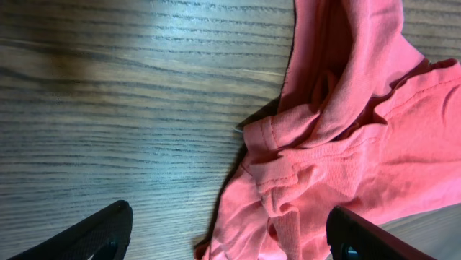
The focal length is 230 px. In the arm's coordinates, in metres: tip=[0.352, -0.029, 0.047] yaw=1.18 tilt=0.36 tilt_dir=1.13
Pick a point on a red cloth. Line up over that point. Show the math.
Red cloth: at (356, 149)
Spot straight below the gripper: (196, 146)
Offset right in the image ~ 0.105 m
Offset up in the image ~ -0.010 m
Image right, in the arm's axes = (cos(yaw), sin(yaw)) = (cos(1.18), sin(1.18)) = (0.381, 0.925)
Image up, in the arm's axes = (-sin(yaw), cos(yaw)) = (-0.925, 0.381)
Move = offset right * image right + offset up * image up = 0.105 * (0.381, 0.925) + (-0.010) * (-0.925, 0.381) = (0.049, 0.093) m
Target = tip + move = (0.352, -0.029) + (0.049, 0.093) = (0.401, 0.064) m
Distance to move = sqrt(0.049**2 + 0.093**2) = 0.105 m
Lined up already (within 0.02 m)? 0.105 >= 0.02, so no
